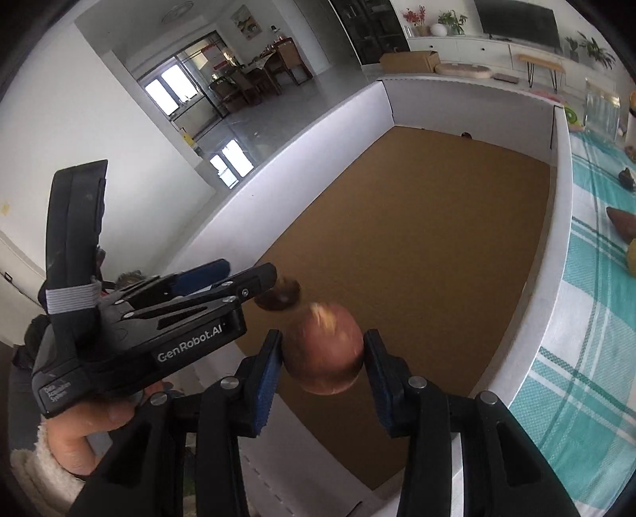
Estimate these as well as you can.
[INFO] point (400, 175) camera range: 0.30 metres
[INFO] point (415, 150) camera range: 0.31 metres
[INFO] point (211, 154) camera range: 2.84 metres
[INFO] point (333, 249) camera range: 0.28 metres
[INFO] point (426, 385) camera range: 0.07 metres
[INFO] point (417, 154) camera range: 0.31 metres
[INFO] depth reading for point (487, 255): 0.20 metres
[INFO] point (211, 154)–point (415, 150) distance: 3.36 metres
